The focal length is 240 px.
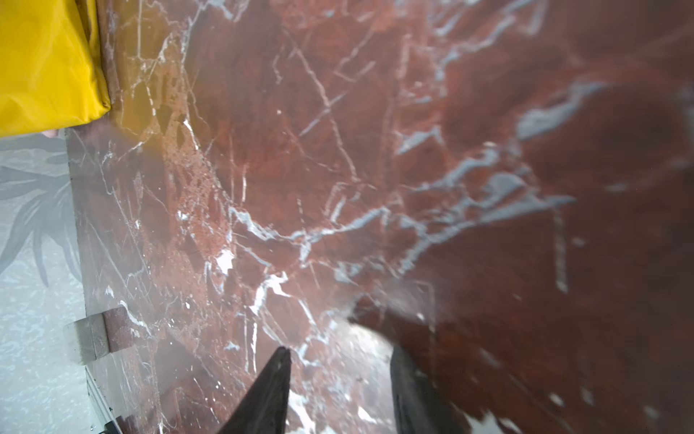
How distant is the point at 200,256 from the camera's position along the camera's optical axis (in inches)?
7.35

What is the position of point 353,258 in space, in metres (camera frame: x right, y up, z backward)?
(0.006, -0.016, -0.105)

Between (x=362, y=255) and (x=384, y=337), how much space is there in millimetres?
32

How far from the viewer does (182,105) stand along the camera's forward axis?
0.182 m

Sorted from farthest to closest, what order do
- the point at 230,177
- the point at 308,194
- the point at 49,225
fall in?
the point at 49,225 → the point at 230,177 → the point at 308,194

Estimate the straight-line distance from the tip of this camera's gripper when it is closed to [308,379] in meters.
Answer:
0.047

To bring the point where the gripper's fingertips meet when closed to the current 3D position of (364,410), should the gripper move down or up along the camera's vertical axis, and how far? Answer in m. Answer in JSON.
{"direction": "down", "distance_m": 0.029}

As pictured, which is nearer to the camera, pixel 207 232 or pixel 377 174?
pixel 377 174

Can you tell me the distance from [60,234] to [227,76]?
664 millimetres

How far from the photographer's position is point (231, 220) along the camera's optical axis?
0.157 m

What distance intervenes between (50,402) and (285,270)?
810mm

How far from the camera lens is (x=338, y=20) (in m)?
0.099

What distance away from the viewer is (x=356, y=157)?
100 mm

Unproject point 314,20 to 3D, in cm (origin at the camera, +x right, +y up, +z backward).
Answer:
(-1.0, 8.0, -10.6)

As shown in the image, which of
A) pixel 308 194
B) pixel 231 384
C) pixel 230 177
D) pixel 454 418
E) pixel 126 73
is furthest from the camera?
pixel 126 73

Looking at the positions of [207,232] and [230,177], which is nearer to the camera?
[230,177]

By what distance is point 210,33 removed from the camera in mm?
152

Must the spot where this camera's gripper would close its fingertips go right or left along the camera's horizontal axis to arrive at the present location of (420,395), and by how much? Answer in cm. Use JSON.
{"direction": "right", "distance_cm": 2.4}

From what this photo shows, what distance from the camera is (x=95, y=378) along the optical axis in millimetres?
516

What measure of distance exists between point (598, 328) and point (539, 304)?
1.2 centimetres

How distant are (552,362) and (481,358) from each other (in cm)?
1.8

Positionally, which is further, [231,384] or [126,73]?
[126,73]

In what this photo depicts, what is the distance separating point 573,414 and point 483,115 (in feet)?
0.270

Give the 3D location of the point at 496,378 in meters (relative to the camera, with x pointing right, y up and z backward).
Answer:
(0.050, -0.047, -0.077)

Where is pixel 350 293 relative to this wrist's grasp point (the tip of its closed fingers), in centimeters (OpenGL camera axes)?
(0.6, 2.0, -1.3)

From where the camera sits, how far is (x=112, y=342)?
15.35 inches

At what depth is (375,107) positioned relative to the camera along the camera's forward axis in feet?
0.305
